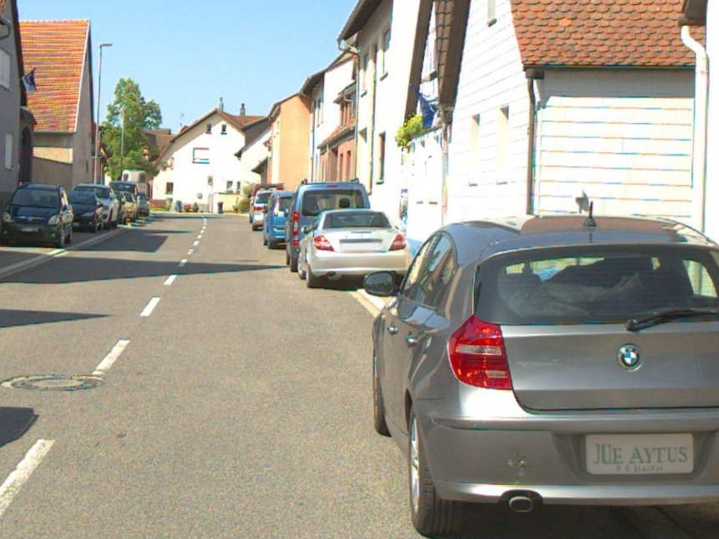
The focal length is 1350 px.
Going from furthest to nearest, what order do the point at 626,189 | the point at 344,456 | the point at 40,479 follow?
the point at 626,189, the point at 344,456, the point at 40,479

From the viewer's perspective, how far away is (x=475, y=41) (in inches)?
977

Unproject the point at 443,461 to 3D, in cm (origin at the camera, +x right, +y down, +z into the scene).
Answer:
(35, 78, 588)

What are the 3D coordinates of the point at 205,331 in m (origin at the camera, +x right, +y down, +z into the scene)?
(-1.79, 0.69, 15.61)

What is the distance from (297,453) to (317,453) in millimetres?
119

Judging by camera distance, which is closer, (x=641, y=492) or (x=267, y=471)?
(x=641, y=492)

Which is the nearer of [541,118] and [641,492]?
[641,492]

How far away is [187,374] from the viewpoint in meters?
11.6

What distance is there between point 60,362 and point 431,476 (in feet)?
22.5

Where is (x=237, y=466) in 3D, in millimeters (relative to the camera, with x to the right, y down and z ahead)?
(-718, 1099, 7889)

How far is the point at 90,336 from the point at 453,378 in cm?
937

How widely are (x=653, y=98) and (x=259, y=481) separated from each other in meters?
12.9

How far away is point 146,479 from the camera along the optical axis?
25.0 feet

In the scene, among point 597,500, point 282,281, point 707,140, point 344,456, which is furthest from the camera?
point 282,281

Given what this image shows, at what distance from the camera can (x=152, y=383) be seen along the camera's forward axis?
11.0m

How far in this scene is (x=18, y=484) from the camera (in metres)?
7.30

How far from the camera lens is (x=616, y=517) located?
6.63m

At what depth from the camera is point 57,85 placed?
7581 cm

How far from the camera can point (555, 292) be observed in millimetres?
6007

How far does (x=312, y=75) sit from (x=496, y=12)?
1696 inches

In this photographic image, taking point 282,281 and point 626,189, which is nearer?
point 626,189

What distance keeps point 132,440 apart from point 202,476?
111 centimetres

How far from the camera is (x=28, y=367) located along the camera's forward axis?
39.0 feet
